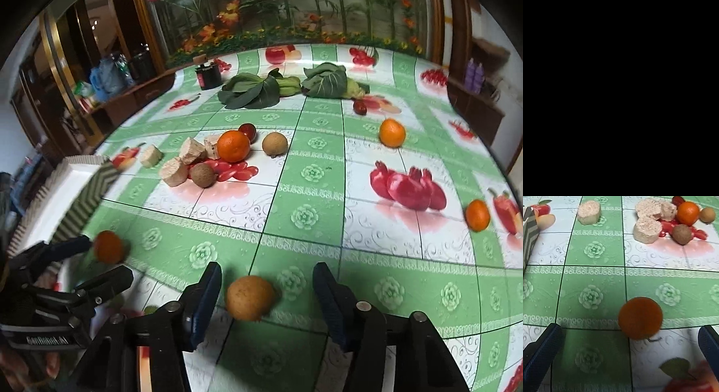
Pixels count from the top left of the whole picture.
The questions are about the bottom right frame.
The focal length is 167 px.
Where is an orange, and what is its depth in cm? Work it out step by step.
Position in the image: (640, 318)
Edges: (618, 318), (662, 318)
Apparent size = 662 - 618 = 44 px
Actual size: about 3.1 cm
Distance = focal length * actual size / apparent size = 167 * 3.1 / 44 = 11.8 cm
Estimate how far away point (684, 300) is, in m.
0.15
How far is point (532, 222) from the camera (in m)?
0.14
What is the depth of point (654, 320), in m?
0.11
